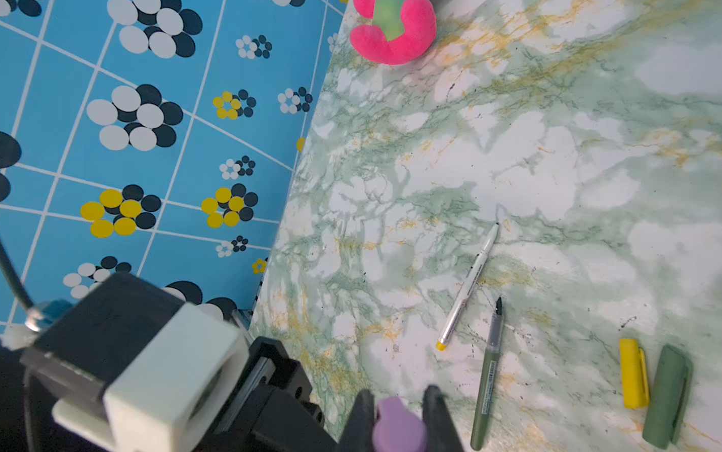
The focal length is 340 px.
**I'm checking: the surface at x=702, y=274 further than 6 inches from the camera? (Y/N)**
Y

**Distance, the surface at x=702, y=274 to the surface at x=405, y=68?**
15.2 inches

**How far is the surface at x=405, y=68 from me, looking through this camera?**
18.2 inches

